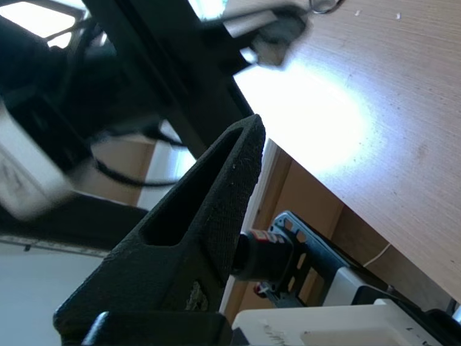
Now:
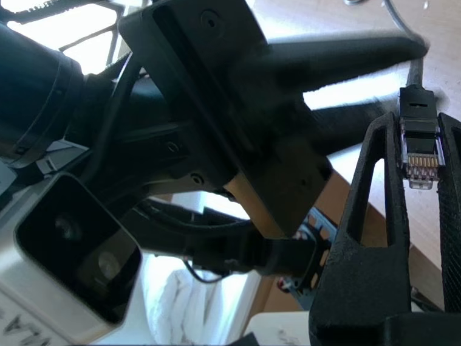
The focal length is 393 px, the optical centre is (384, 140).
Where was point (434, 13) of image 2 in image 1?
[406, 24]
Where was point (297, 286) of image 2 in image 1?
[275, 290]
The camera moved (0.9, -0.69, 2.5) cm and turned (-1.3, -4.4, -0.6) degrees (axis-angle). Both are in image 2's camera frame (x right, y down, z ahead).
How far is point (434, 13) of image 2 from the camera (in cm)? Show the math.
In image 1: (406, 24)
Lens distortion: small
With the camera's turn undone = (406, 24) rotated by (1.3, 4.4, 0.6) degrees = (438, 14)
Shift in x = 438 - 434 = 4 px, too small to triangulate
Estimated depth ≈ 54.7 cm
